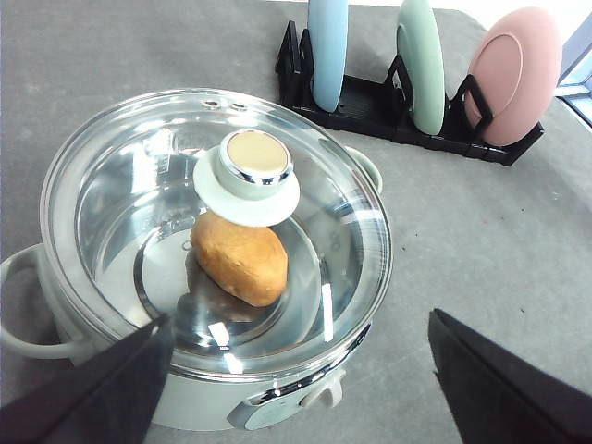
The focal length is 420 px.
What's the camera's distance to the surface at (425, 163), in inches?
25.5 inches
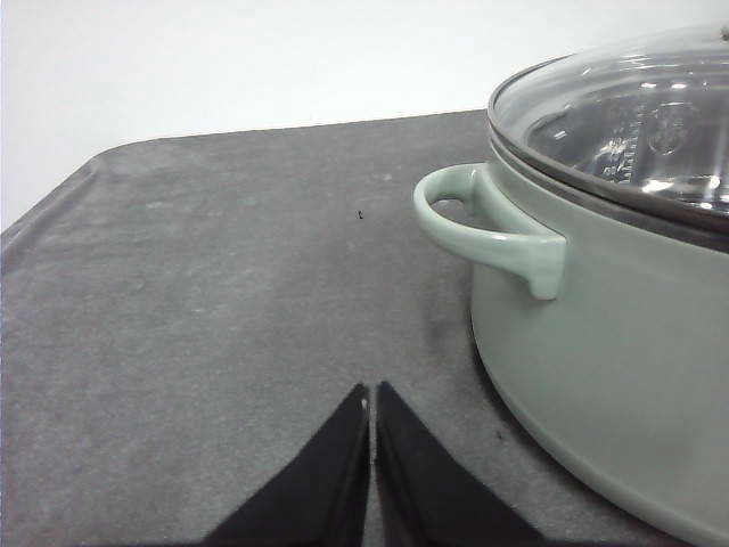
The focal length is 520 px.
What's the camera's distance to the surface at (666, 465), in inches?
6.8 inches
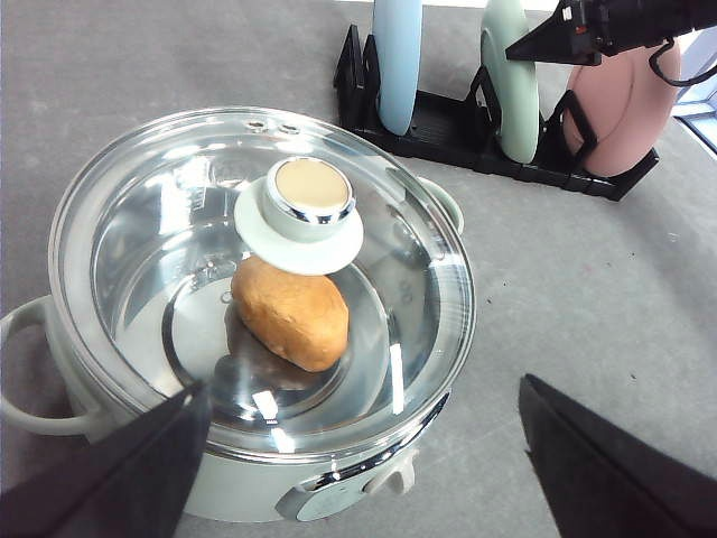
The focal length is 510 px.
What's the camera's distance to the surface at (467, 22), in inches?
35.3 inches
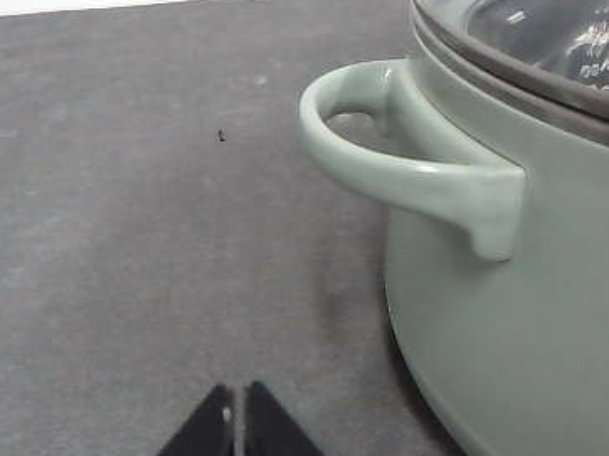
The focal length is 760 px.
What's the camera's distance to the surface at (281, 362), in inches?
12.0 inches
